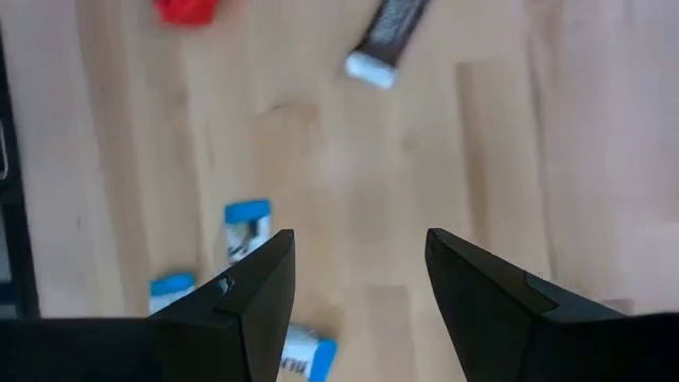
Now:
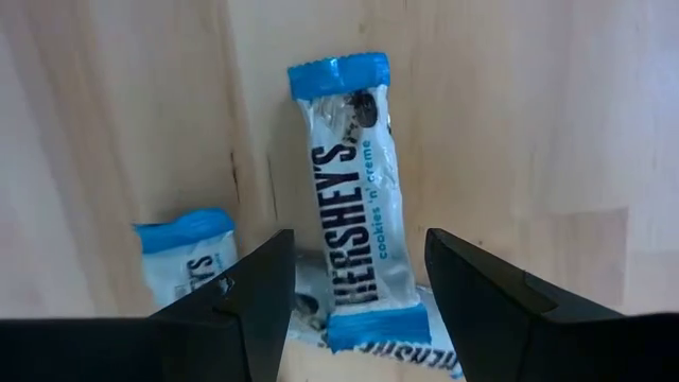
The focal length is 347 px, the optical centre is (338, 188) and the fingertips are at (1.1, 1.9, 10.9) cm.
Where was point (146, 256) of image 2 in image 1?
[152, 297]
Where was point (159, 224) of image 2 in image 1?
[160, 280]
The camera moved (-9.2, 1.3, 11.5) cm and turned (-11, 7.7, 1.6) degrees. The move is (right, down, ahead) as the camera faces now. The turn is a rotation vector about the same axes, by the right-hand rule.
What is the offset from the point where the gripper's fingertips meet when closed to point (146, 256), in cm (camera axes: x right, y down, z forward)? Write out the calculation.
In image 1: (152, 297)
Lens distortion: too large to triangulate
Depth ~ 11.3 cm
Right of the camera = (x - centre x) * depth / focal length = (146 - 338) * 11.3 / 347 = -6.3 cm
Down from the camera = (y - centre y) * depth / focal length = (256 - 188) * 11.3 / 347 = 2.2 cm
From the fingertips = (right, down, depth) - fingertips = (-6.3, 2.2, 11.3) - (1.1, 1.9, 10.9) = (-7.4, 0.3, 0.4) cm
Between the fingers? no
